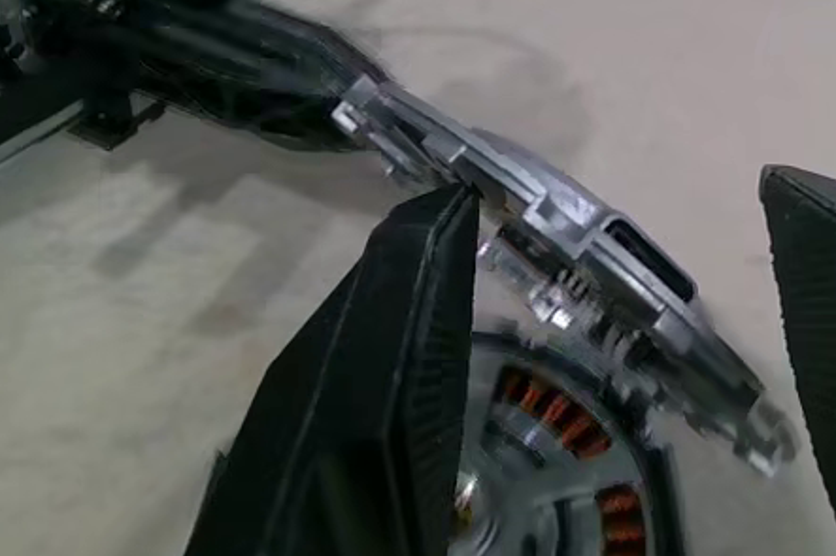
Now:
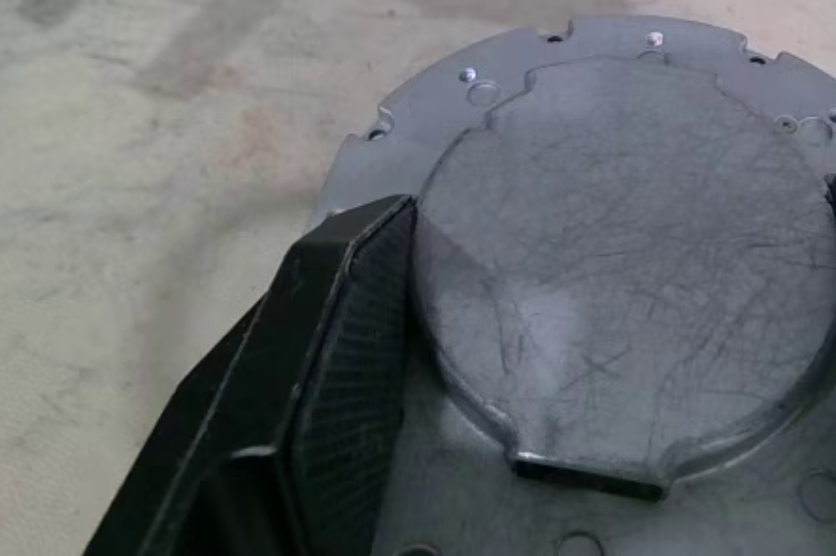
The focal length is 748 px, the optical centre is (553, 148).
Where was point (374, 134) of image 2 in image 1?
hidden
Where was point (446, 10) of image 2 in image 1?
hidden
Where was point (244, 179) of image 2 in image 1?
[242, 401]
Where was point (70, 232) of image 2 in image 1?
[90, 448]
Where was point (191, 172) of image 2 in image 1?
[197, 395]
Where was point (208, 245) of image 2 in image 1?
[208, 458]
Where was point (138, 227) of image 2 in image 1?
[149, 443]
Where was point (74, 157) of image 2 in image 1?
[98, 383]
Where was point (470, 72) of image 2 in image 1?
hidden
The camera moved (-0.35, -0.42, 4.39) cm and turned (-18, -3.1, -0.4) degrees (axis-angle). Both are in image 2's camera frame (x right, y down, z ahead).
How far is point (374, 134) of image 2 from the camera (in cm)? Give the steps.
Match in image 1: hidden, so can't triangulate
Depth by eye: about 11.9 cm
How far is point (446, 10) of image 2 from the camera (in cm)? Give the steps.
Match in image 1: hidden, so can't triangulate
Depth by eye: about 17.4 cm
